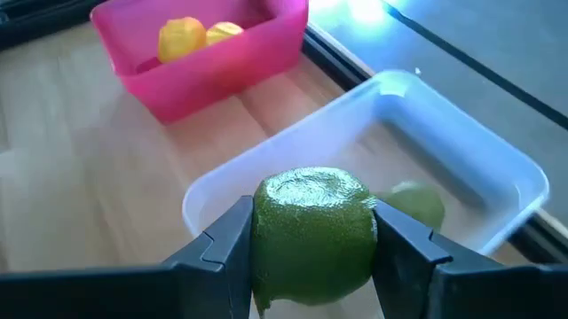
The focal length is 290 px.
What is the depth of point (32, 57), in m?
0.35
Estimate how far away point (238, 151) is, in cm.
26.2
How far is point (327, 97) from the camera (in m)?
0.29
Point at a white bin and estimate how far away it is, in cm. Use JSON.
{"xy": [461, 168], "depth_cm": 21.1}
